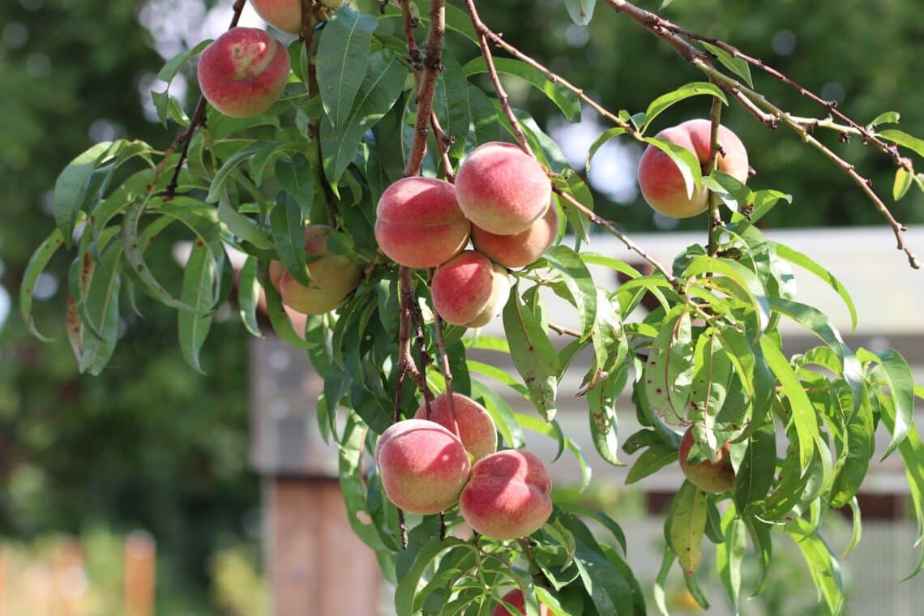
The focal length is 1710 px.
What's the camera depth reading for the spot at (434, 438)? No need to be exact. The depth is 977 millimetres.
Let me know the depth of the spot at (514, 183). No need to be exact. Depth: 947 millimetres.
Depth estimate for the narrow lanceolate leaf @ (532, 353), please. No need to be exact. The depth is 1010 millimetres.
distance from camera to the spot at (528, 206)? No need to be exact. I'd estimate 956 millimetres.
Need depth of the peach @ (670, 177) from the camera. No need to be exact. Looks like 1097 millimetres.
At what distance from the camera does the green leaf @ (362, 113) appear? No need to be exact. Roughly 1032 millimetres.
